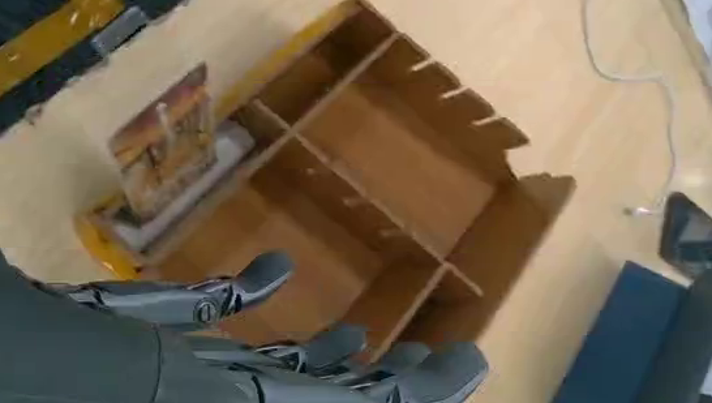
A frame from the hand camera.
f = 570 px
### What's the camera's distance to pixel column 494, row 299?
29.1 centimeters

### What's the camera's distance to pixel column 351, row 311?
31.9 centimeters

### What's the camera's distance to pixel column 144, row 258?
26.8 centimeters

### What's the camera's distance to pixel column 295, row 307?
31.4 centimeters

